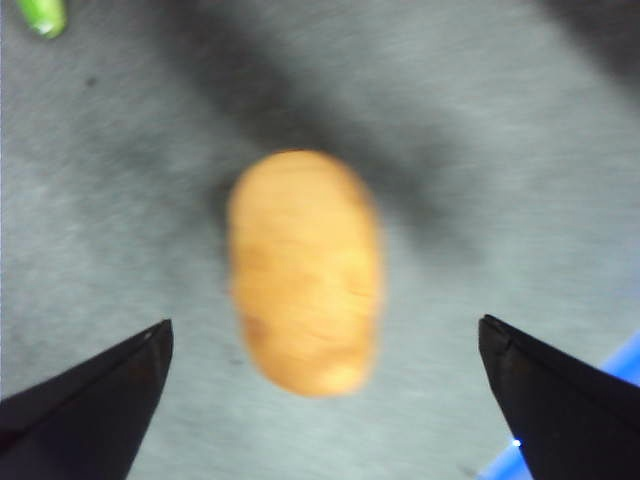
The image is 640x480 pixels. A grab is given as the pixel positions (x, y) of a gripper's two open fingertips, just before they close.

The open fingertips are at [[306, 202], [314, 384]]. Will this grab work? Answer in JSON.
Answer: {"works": false, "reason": "finger_hits_object"}

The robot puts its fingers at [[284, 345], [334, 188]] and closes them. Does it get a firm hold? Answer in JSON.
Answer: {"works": false, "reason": "too_narrow"}

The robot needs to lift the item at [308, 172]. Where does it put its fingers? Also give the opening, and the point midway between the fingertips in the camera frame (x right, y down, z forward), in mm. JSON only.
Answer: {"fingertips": [[216, 263], [403, 266]], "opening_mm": 76, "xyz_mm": [-7, 10, 184]}

